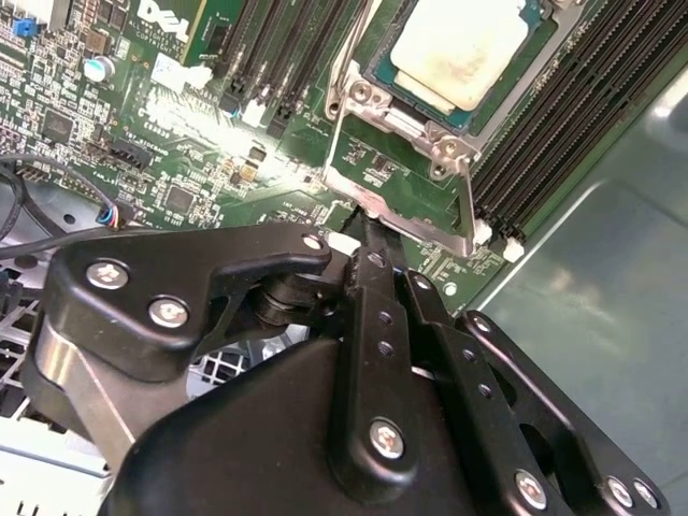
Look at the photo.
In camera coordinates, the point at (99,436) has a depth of 2.6 in.
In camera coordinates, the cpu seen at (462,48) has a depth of 6.5 in.
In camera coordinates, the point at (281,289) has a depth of 4.3 in.
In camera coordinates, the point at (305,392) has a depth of 2.8 in.
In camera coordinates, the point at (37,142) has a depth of 7.4 in.
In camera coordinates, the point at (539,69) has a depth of 6.9 in.
